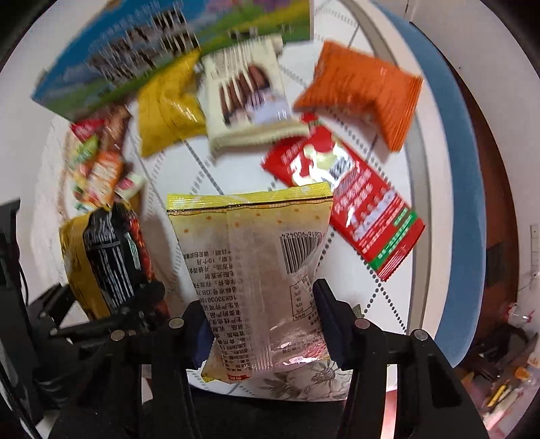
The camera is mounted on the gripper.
From where the picture was taken, pixel 189,156 is about 6.8 in away.
The estimated depth of pixel 233,349 from the camera is 3.4 in.
Relative to the camera, pixel 110,171 sits at a depth of 6.7 in.
Measured in 3D, the distance from pixel 110,171 to pixel 189,156 is 3.9 in.
Pixel 302,358 sits 3.8 in from the camera.
Pixel 163,231 sits 6.9 in from the camera.
